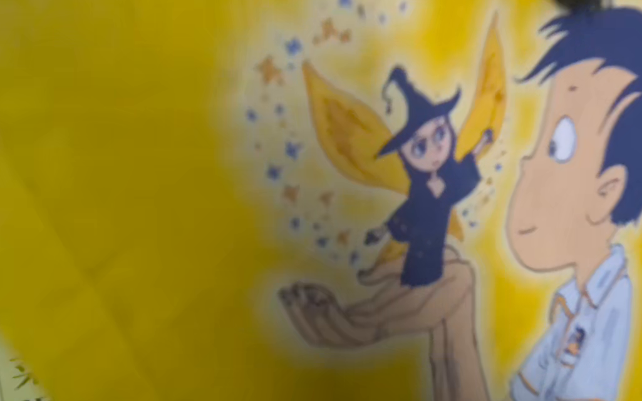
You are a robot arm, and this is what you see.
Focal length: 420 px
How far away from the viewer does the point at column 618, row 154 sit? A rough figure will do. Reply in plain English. Approximately 8 centimeters.
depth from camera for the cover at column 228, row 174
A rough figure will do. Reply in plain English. Maybe 5 centimeters.
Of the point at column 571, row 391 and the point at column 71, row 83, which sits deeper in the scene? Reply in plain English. The farther one is the point at column 571, row 391.
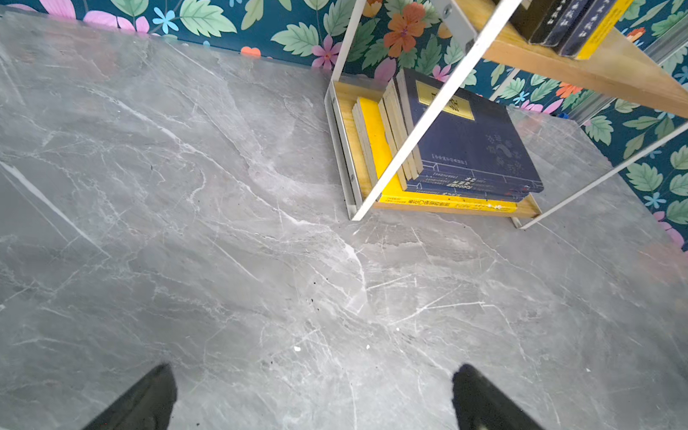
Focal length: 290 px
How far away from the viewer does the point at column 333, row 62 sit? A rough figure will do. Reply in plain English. Approximately 50 centimeters.
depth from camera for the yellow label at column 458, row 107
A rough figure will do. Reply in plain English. Maybe 38 centimeters.
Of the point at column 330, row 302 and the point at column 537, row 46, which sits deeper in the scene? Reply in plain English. The farther one is the point at column 330, row 302.
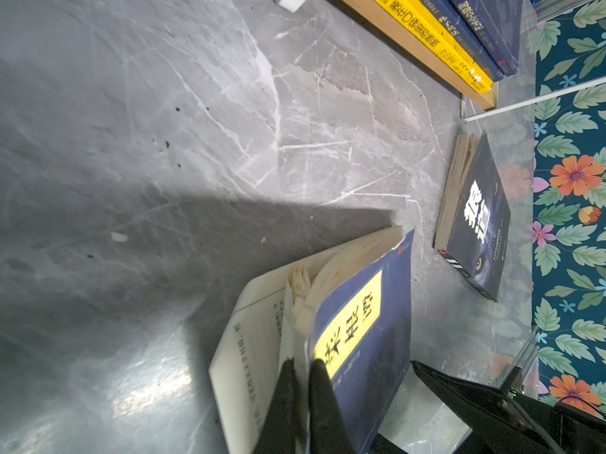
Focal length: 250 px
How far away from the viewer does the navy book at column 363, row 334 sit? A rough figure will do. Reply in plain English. Approximately 14 centimeters.
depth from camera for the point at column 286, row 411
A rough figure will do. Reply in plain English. Maybe 7 centimeters.
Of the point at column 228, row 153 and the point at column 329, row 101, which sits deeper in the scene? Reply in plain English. The farther one is the point at column 329, row 101.
